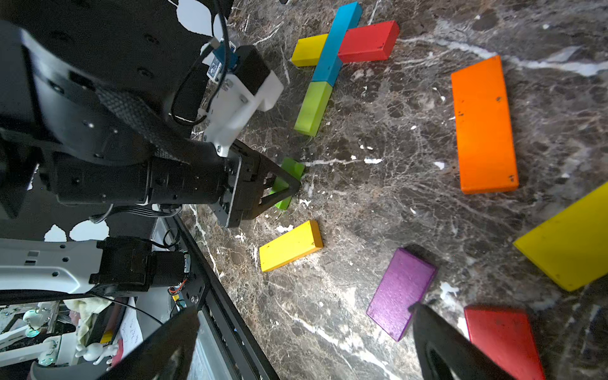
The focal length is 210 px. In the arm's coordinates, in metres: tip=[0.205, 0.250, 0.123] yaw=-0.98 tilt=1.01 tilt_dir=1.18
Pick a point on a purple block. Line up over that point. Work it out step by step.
Purple block: pixel (401, 292)
Where the gripper would land: (386, 298)
Gap right in the picture ≈ 0.012 m
Gap up in the picture ≈ 0.005 m
Picture right, in the arm's axes = (cos(yaw), sin(yaw)) = (cos(-0.98), sin(-0.98)) = (0.557, -0.830)
Picture up, in the arm's axes = (-sin(yaw), cos(yaw)) = (0.830, 0.557)
Move = gap right × picture right + gap up × picture up = 0.012 × (0.557, -0.830) + 0.005 × (0.830, 0.557) = (0.011, -0.007) m
New position = tip + move = (0.205, 0.250) + (0.011, -0.007) = (0.216, 0.243) m
Length of the move = √(0.011² + (-0.007)²) = 0.013 m
Lined up to begin with (within 0.02 m)? 0.013 < 0.02, so yes
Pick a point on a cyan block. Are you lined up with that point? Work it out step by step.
Cyan block: pixel (336, 42)
Where the gripper would land: (386, 298)
Gap right in the picture ≈ -0.027 m
Gap up in the picture ≈ 0.265 m
Picture right, in the arm's axes = (cos(yaw), sin(yaw)) = (cos(-0.98), sin(-0.98)) = (0.557, -0.830)
Picture up, in the arm's axes = (-sin(yaw), cos(yaw)) = (0.830, 0.557)
Move = gap right × picture right + gap up × picture up = -0.027 × (0.557, -0.830) + 0.265 × (0.830, 0.557) = (0.205, 0.170) m
New position = tip + move = (0.205, 0.250) + (0.205, 0.170) = (0.410, 0.420) m
Length of the move = √(0.205² + 0.170²) = 0.266 m
Lined up (within 0.02 m)? 0.266 ≥ 0.02, so no
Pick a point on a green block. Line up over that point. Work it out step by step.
Green block: pixel (291, 167)
Where the gripper would land: (386, 298)
Gap right in the picture ≈ -0.103 m
Gap up in the picture ≈ 0.133 m
Picture right, in the arm's axes = (cos(yaw), sin(yaw)) = (cos(-0.98), sin(-0.98)) = (0.557, -0.830)
Picture up, in the arm's axes = (-sin(yaw), cos(yaw)) = (0.830, 0.557)
Move = gap right × picture right + gap up × picture up = -0.103 × (0.557, -0.830) + 0.133 × (0.830, 0.557) = (0.053, 0.160) m
New position = tip + move = (0.205, 0.250) + (0.053, 0.160) = (0.258, 0.410) m
Length of the move = √(0.053² + 0.160²) = 0.169 m
Lined up to begin with (within 0.02 m)? 0.169 ≥ 0.02, so no
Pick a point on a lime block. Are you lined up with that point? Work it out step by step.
Lime block: pixel (312, 109)
Where the gripper would land: (386, 298)
Gap right in the picture ≈ -0.067 m
Gap up in the picture ≈ 0.197 m
Picture right, in the arm's axes = (cos(yaw), sin(yaw)) = (cos(-0.98), sin(-0.98)) = (0.557, -0.830)
Picture up, in the arm's axes = (-sin(yaw), cos(yaw)) = (0.830, 0.557)
Move = gap right × picture right + gap up × picture up = -0.067 × (0.557, -0.830) + 0.197 × (0.830, 0.557) = (0.126, 0.165) m
New position = tip + move = (0.205, 0.250) + (0.126, 0.165) = (0.331, 0.415) m
Length of the move = √(0.126² + 0.165²) = 0.208 m
Lined up (within 0.02 m)? 0.208 ≥ 0.02, so no
